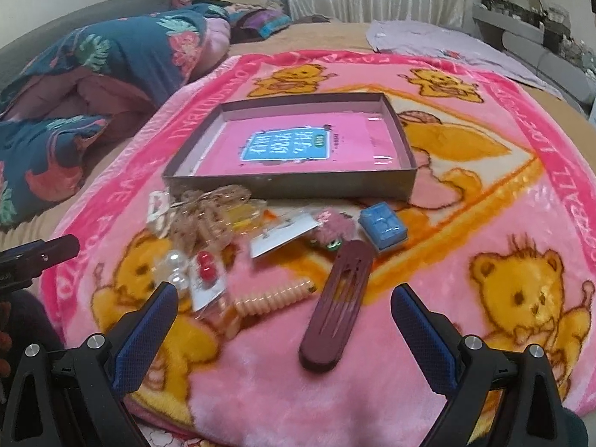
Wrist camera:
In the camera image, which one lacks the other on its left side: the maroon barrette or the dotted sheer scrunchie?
the dotted sheer scrunchie
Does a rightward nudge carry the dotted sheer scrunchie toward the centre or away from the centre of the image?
toward the centre
